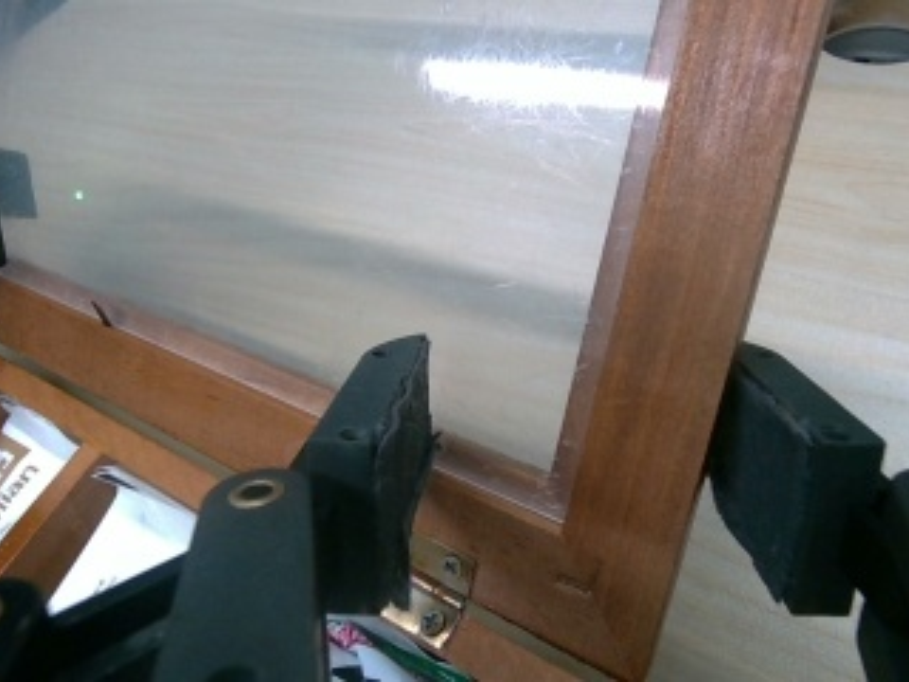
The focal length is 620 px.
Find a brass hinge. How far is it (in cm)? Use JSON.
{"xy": [441, 566], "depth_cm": 9.1}
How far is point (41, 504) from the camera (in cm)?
13.6
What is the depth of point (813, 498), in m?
0.067
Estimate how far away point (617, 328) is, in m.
0.084
